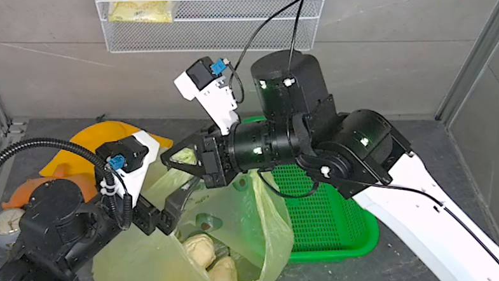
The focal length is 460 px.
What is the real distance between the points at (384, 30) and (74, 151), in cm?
85.2
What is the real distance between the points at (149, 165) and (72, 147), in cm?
9.7
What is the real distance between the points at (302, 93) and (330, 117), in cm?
5.7
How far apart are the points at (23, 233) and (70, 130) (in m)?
0.743
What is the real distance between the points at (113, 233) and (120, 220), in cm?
1.8
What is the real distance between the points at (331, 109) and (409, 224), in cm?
14.1
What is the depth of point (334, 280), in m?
0.946
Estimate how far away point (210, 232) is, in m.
0.912
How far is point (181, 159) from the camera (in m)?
0.606
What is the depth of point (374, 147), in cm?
45.6
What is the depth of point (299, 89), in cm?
46.3
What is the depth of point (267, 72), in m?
0.483
